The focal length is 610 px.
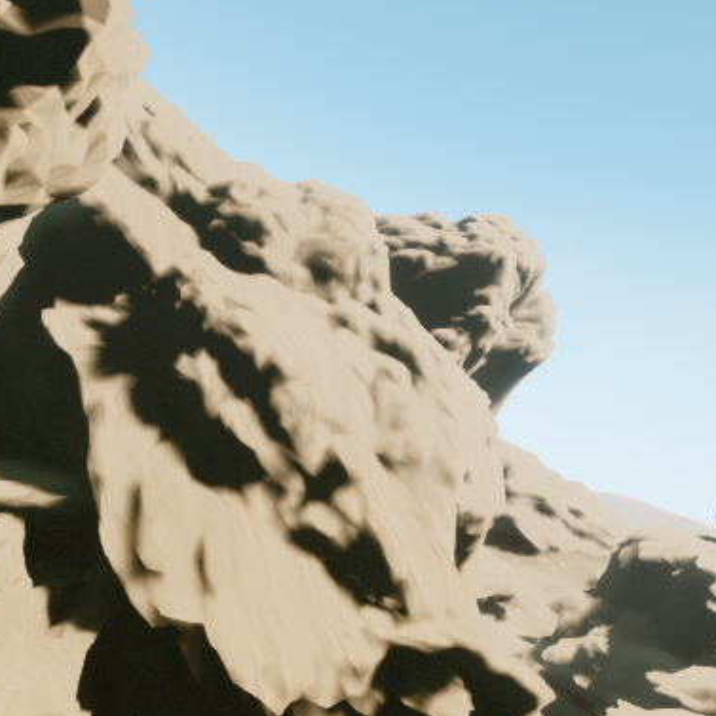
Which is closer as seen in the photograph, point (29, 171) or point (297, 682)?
point (29, 171)

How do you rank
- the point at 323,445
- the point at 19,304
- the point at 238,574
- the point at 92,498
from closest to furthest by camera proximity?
1. the point at 238,574
2. the point at 92,498
3. the point at 323,445
4. the point at 19,304

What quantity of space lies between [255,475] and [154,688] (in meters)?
9.35

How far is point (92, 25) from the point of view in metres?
19.2

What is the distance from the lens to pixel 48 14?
757 inches

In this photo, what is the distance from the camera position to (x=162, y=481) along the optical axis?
2546 cm

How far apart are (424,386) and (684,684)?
36.5 metres

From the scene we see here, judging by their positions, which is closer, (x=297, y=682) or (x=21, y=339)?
(x=297, y=682)

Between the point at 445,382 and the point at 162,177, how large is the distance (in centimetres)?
2172

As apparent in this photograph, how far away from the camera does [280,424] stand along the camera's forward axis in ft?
95.0

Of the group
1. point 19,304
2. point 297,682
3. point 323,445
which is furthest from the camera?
point 19,304

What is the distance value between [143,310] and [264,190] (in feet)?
45.8

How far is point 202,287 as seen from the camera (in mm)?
33566

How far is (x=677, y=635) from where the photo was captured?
59.2 m

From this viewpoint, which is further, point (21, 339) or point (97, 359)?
point (21, 339)

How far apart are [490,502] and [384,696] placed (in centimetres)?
1543

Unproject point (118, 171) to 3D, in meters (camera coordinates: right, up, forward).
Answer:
(-13.88, 10.77, 39.56)

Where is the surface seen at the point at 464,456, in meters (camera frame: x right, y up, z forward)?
(5.92, -5.48, 32.46)

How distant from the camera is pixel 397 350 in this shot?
3678 cm

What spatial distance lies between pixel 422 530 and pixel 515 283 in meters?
39.0

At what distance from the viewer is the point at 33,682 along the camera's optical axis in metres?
16.8

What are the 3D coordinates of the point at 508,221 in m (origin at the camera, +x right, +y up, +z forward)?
(16.40, 14.45, 65.66)

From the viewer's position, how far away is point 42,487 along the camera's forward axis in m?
25.4
